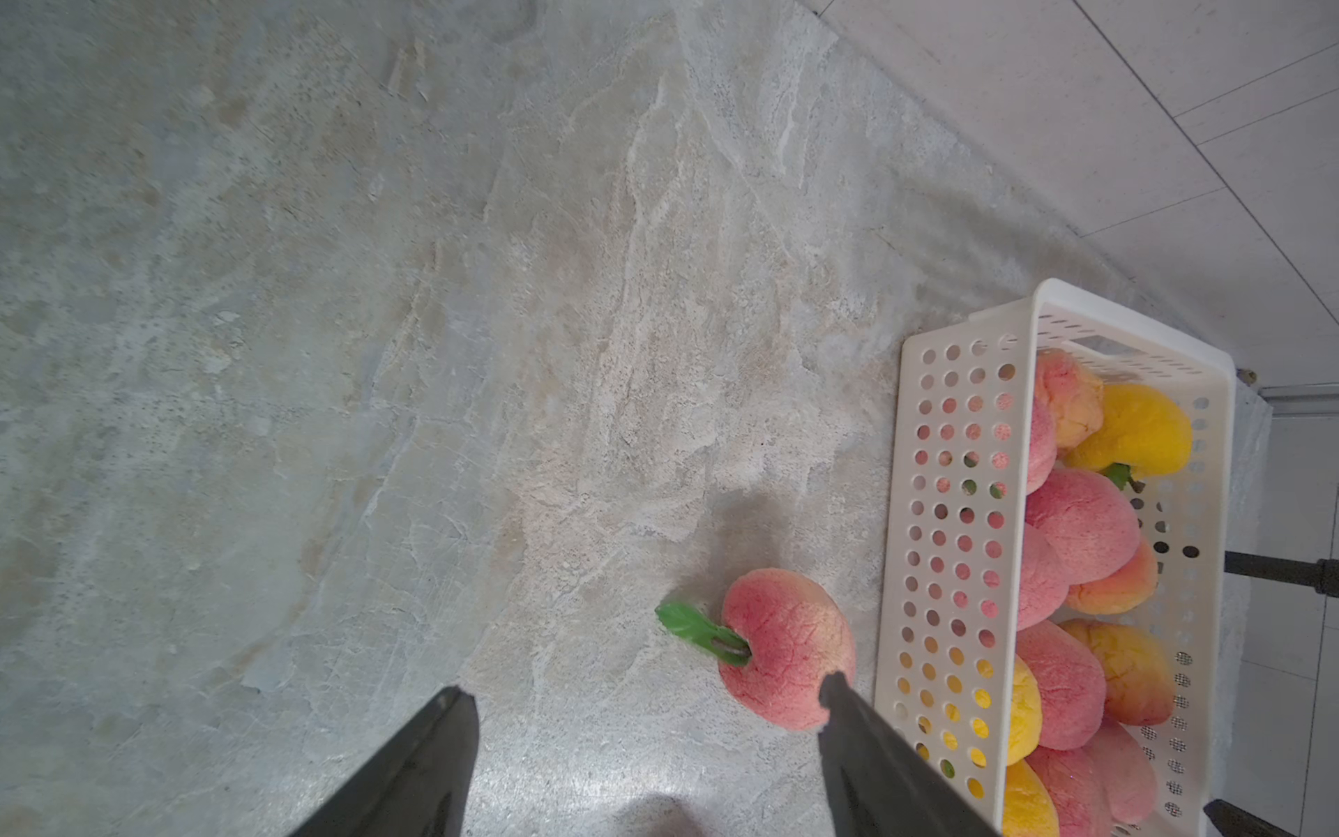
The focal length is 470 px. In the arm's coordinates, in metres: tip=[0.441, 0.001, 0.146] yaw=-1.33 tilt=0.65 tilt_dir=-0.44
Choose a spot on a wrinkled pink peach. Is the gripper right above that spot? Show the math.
Wrinkled pink peach: at (778, 608)
Spot straight below the gripper: (530, 558)
Error right in the picture ≈ 0.101 m
Error up in the picture ≈ -0.022 m
Picture right, in the arm's axes = (cos(yaw), sin(yaw)) = (cos(-1.33), sin(-1.33)) = (0.238, -0.971)
Picture up, in the arm's axes = (-sin(yaw), cos(yaw)) = (0.971, 0.238)
Move = error right × picture right + error up × picture up = 0.101 × (0.238, -0.971) + (-0.022) × (0.971, 0.238) = (0.003, -0.103) m
New position = tip + move = (0.441, 0.001) + (0.003, -0.103) = (0.444, -0.102) m
Length of the move = √(0.003² + (-0.103)²) = 0.103 m
Lined up (within 0.02 m)? 0.103 ≥ 0.02, so no
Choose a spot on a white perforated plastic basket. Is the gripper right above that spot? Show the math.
White perforated plastic basket: at (959, 443)
Spot straight below the gripper: (530, 558)
Error right in the picture ≈ 0.230 m
Error up in the picture ≈ 0.048 m
Picture right, in the arm's axes = (cos(yaw), sin(yaw)) = (cos(-1.33), sin(-1.33)) = (0.238, -0.971)
Picture up, in the arm's axes = (-sin(yaw), cos(yaw)) = (0.971, 0.238)
Move = error right × picture right + error up × picture up = 0.230 × (0.238, -0.971) + 0.048 × (0.971, 0.238) = (0.101, -0.212) m
New position = tip + move = (0.441, 0.001) + (0.101, -0.212) = (0.542, -0.211) m
Length of the move = √(0.101² + (-0.212)²) = 0.235 m
Lined up (within 0.02 m)? 0.235 ≥ 0.02, so no
